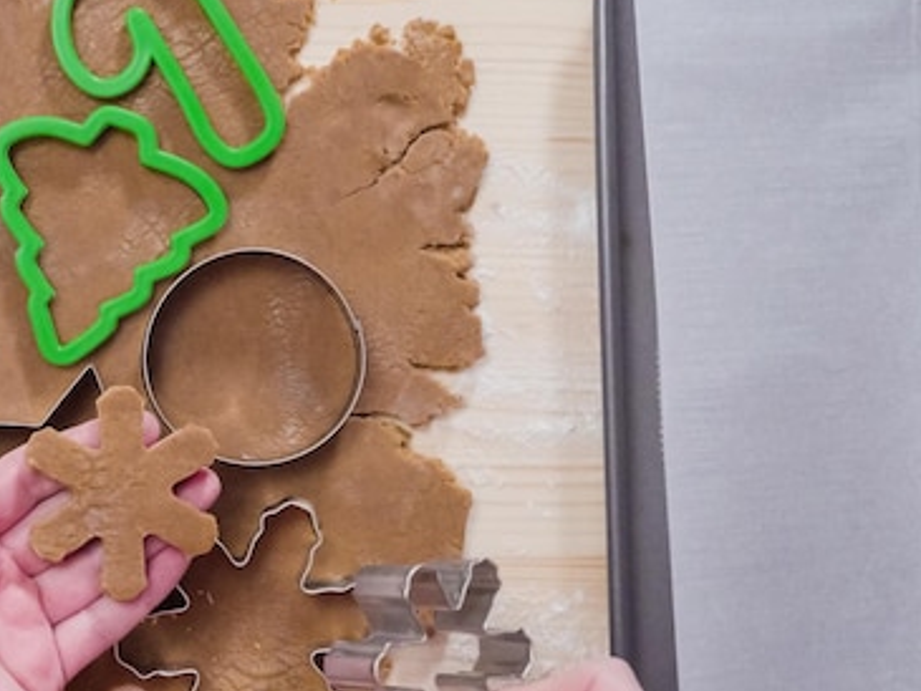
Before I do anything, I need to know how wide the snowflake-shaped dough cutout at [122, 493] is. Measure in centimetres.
approximately 6.3 centimetres

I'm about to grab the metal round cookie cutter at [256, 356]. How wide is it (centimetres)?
approximately 7.6 centimetres

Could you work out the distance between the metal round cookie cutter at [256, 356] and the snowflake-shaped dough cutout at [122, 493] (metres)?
approximately 0.070 metres

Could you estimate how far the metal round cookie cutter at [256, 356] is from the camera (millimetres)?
approximately 795 millimetres

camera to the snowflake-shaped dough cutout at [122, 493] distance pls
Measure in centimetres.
approximately 76.4 centimetres

